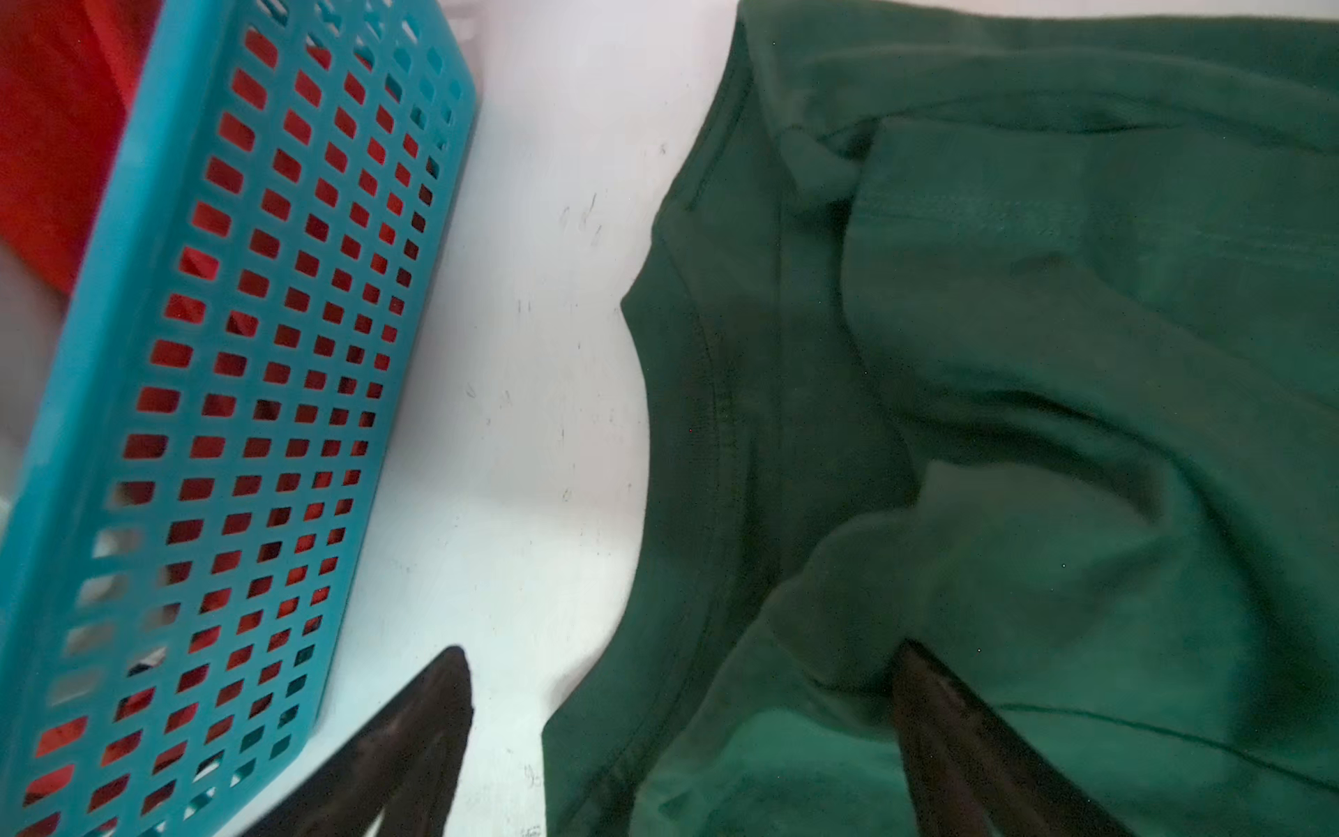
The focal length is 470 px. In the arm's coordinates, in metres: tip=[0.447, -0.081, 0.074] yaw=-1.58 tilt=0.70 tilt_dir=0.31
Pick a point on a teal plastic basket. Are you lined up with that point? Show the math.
Teal plastic basket: pixel (206, 451)
Where the gripper would land if lowered straight down: (717, 618)
Gap right in the image: about -0.123 m
Gap up in the image: about 0.047 m
Image right, in the arm's axes = (cos(yaw), sin(yaw)) = (cos(-1.58), sin(-1.58)) = (-0.009, -1.000)
Image up, in the arm's axes = (-sin(yaw), cos(yaw)) = (1.000, -0.009)
Move = gap right * image right + gap up * image up = -0.123 * (-0.009, -1.000) + 0.047 * (1.000, -0.009) = (0.048, 0.123) m
Goal = tip + move = (0.447, -0.081) + (0.048, 0.123) = (0.495, 0.042) m
Distance to move = sqrt(0.048^2 + 0.123^2) = 0.132 m
Lined up (within 0.02 m)? 0.132 >= 0.02, so no
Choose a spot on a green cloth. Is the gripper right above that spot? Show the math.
Green cloth: pixel (983, 303)
Where the gripper would land if lowered straight down: (717, 618)
Gap right in the image: about 0.074 m
Gap up in the image: about 0.078 m
Image right, in the arm's axes = (cos(yaw), sin(yaw)) = (cos(-1.58), sin(-1.58)) = (-0.009, -1.000)
Image up, in the arm's axes = (-sin(yaw), cos(yaw)) = (1.000, -0.009)
Move = gap right * image right + gap up * image up = 0.074 * (-0.009, -1.000) + 0.078 * (1.000, -0.009) = (0.077, -0.075) m
Goal = tip + move = (0.447, -0.081) + (0.077, -0.075) = (0.524, -0.156) m
Distance to move = sqrt(0.077^2 + (-0.075)^2) = 0.107 m
Lined up (within 0.02 m)? 0.107 >= 0.02, so no
